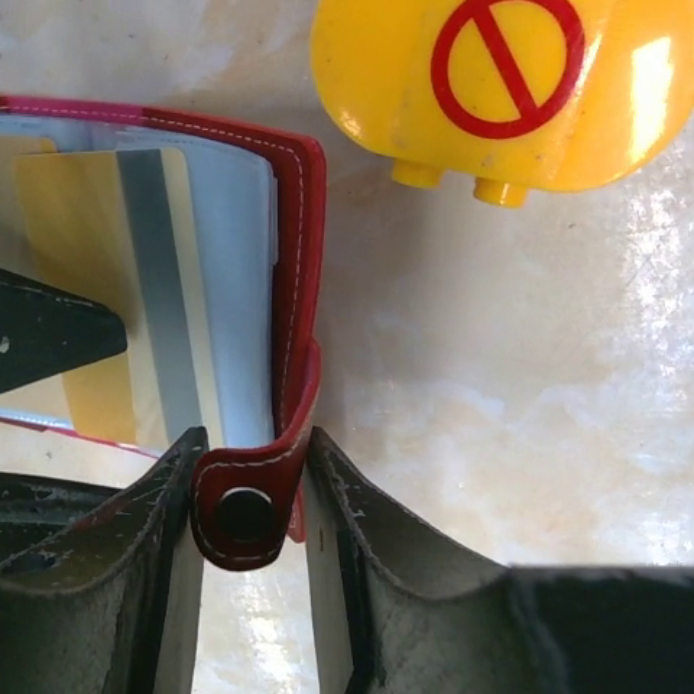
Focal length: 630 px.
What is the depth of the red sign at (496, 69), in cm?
9.7
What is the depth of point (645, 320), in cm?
14.1
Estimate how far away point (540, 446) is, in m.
0.16
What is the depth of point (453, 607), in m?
0.04
